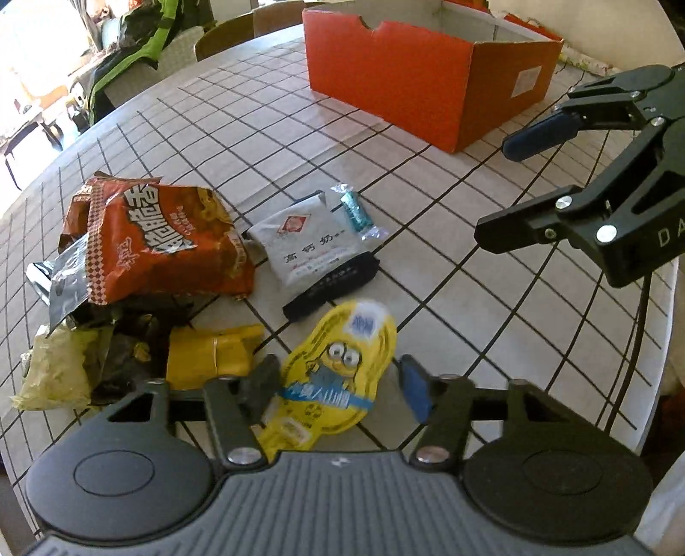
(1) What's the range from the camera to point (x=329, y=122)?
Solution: 11.9 inches
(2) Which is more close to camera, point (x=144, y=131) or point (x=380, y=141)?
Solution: Point (x=380, y=141)
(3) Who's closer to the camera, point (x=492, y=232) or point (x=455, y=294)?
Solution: Point (x=492, y=232)
